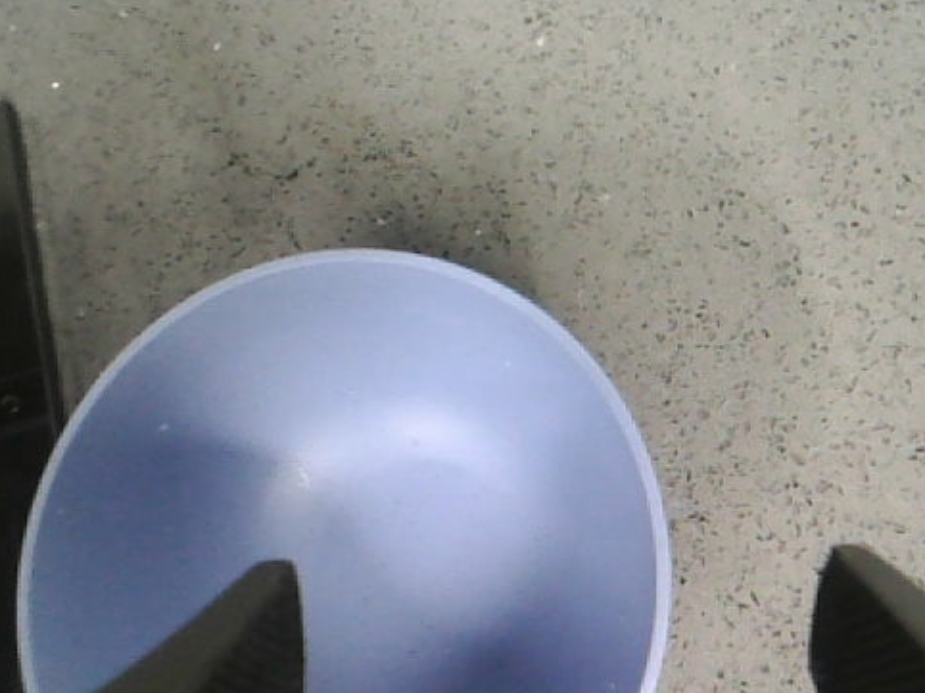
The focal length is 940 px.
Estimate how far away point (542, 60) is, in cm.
31.0
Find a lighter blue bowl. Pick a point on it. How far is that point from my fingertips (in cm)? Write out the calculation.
Where the fingertips would meet: pixel (571, 621), depth ≈ 11.7 cm
Lighter blue bowl: pixel (377, 419), depth ≈ 27.8 cm
Forward = object depth - fingertip depth = 27.8 - 11.7 = 16.1 cm
Right of the fingertips ≈ -5.7 cm
Down from the fingertips ≈ -1.6 cm
Straight-line distance = sqrt(forward^2 + right^2 + down^2) = sqrt(16.1^2 + (-5.7)^2 + (-1.6)^2) = 17.2 cm
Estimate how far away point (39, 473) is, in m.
0.297
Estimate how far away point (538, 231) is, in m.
0.297
